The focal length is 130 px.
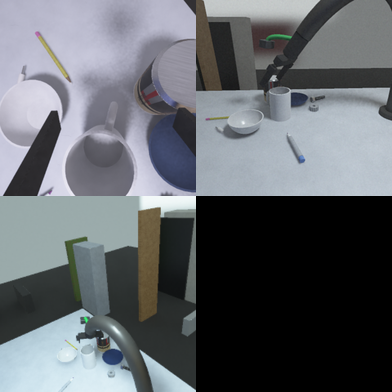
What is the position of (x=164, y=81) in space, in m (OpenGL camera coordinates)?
(0.062, 0.016, -0.122)

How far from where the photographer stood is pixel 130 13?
0.840 feet

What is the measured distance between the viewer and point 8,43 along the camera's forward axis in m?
0.269

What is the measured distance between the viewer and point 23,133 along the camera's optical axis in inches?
8.61

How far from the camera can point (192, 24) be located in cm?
24.2

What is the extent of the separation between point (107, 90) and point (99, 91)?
1.5 centimetres

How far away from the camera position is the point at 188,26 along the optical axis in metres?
0.242

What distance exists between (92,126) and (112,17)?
219 mm

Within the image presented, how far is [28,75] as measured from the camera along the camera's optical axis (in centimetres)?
25.4

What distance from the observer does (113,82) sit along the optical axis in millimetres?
238

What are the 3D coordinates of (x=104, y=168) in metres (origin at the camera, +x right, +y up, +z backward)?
(0.010, -0.116, -0.211)

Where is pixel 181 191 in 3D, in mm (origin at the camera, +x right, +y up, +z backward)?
(131, -147, -203)

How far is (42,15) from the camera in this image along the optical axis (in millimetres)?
273

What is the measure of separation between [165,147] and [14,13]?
0.405 metres

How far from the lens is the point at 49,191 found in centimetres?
21.2

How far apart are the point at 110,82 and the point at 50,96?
114mm
